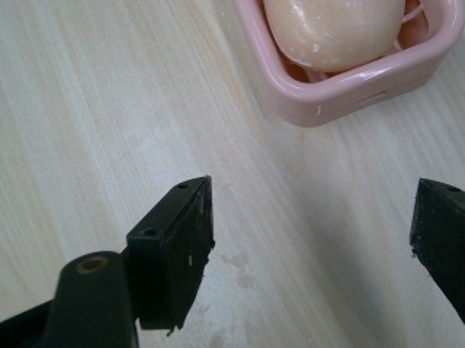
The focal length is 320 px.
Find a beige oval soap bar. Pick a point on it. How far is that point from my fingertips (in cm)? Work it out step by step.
Where the fingertips would meet: pixel (306, 192), depth ≈ 11.2 cm
Beige oval soap bar: pixel (334, 34), depth ≈ 11.9 cm
Forward = object depth - fingertip depth = 11.9 - 11.2 = 0.7 cm
Right of the fingertips ≈ 1.1 cm
Down from the fingertips ≈ -5.9 cm
Distance = sqrt(forward^2 + right^2 + down^2) = sqrt(0.7^2 + 1.1^2 + (-5.9)^2) = 6.0 cm
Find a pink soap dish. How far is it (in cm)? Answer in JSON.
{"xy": [308, 97], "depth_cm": 12.5}
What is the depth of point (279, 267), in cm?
15.1
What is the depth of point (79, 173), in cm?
16.5
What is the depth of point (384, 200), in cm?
15.0
